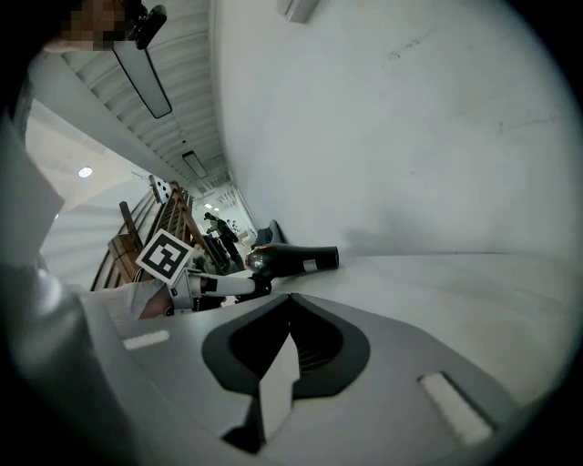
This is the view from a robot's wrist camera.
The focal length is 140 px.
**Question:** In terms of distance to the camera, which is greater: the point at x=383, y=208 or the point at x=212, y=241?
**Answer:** The point at x=212, y=241

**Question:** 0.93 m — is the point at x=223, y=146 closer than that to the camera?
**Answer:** No

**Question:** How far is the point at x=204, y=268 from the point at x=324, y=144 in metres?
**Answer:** 2.48 m

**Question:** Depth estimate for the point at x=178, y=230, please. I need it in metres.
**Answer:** 1.93 m

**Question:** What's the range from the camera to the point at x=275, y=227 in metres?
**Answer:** 1.25 m

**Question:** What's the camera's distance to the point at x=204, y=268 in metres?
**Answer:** 2.05 m

